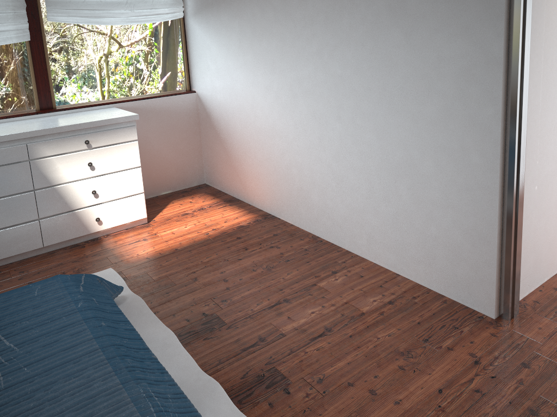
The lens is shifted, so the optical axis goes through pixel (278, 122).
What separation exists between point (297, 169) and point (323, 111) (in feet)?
1.81

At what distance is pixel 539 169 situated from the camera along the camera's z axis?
241 centimetres

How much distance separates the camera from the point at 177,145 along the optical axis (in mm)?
4461

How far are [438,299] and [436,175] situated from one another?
664 mm

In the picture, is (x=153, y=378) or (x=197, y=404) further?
(x=197, y=404)

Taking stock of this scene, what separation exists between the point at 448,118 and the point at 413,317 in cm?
101

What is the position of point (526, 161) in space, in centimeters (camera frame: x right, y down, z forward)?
(121, 19, 232)

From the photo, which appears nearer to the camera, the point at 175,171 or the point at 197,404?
the point at 197,404

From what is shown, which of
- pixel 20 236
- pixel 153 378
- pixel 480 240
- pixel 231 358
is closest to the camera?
pixel 153 378

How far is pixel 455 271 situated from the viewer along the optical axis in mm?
2453

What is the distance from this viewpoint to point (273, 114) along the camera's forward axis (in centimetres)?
355

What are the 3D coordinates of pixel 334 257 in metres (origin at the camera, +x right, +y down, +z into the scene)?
(0.36, 0.86, 3.03)

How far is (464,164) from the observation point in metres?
2.31

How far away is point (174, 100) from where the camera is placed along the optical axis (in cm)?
438

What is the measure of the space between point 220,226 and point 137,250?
63 cm

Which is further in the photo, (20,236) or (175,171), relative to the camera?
(175,171)

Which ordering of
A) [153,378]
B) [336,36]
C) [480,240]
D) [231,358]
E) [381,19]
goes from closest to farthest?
[153,378] → [231,358] → [480,240] → [381,19] → [336,36]

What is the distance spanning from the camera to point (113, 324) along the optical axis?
2020mm

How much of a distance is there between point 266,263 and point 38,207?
5.30ft

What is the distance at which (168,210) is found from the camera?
13.2 feet

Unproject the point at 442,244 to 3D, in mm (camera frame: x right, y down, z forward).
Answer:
(861, 639, 2492)

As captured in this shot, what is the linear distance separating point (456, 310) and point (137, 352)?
5.09ft

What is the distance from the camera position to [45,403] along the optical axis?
60.8 inches
